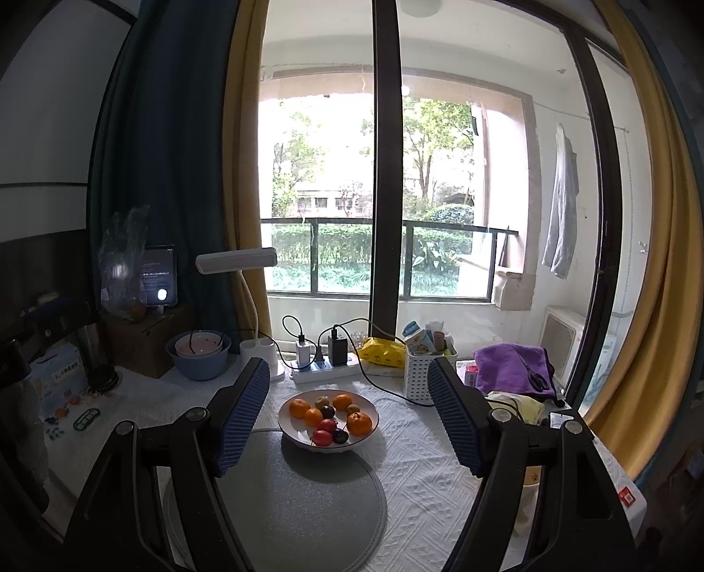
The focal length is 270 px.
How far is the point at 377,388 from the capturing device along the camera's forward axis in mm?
571

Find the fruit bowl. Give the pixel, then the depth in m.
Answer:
(371, 424), 0.413 m

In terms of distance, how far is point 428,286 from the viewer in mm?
2176

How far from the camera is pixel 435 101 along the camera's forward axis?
1720 mm

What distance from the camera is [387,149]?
1.990 ft

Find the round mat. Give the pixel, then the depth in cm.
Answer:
[304,505], 27.0 cm

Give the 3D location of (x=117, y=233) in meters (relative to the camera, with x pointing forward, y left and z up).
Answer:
(0.526, 0.625, 0.147)

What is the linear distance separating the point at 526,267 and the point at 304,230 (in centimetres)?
177.0

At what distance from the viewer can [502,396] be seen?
386mm

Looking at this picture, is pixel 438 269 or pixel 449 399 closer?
pixel 449 399

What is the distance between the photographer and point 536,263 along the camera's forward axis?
1.852 meters

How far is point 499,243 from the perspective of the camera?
2.061 metres

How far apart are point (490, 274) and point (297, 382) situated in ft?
6.680

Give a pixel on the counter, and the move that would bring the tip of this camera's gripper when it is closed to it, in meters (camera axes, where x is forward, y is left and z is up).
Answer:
(422, 474), offset (0.193, -0.109, -0.241)

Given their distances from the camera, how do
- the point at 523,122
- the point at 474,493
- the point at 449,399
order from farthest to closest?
the point at 523,122
the point at 474,493
the point at 449,399

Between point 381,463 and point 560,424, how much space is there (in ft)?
1.063

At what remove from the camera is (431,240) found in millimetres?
2090

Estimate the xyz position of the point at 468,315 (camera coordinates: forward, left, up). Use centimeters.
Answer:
(205.9, -98.4, -22.2)

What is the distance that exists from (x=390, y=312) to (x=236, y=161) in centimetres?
52.2

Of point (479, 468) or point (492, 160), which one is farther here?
point (492, 160)
